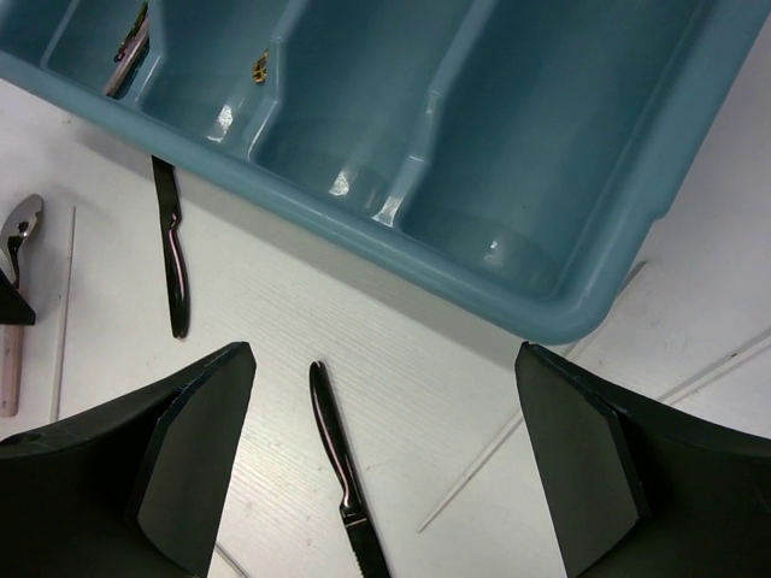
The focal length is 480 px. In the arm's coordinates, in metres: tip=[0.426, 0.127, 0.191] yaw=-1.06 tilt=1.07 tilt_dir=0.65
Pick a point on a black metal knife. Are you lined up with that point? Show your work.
Black metal knife: pixel (354, 511)
Going straight down, the gripper lands at: (451, 368)
Gap right in the image ≈ -0.070 m
Gap up in the image ≈ -0.097 m
Image right, in the arm's axes = (cos(yaw), sin(yaw)) = (cos(-1.06), sin(-1.06)) = (0.489, -0.872)
Image up, in the arm's axes = (-sin(yaw), cos(yaw)) = (0.872, 0.489)
Move = gap right × image right + gap up × image up = -0.070 × (0.489, -0.872) + (-0.097) × (0.872, 0.489) = (-0.119, 0.014) m
Target = tip + move = (0.426, 0.127) + (-0.119, 0.014) = (0.307, 0.141) m
Distance to move = √((-0.119)² + 0.014²) = 0.120 m
Lined up (within 0.02 m)? 0.120 ≥ 0.02, so no
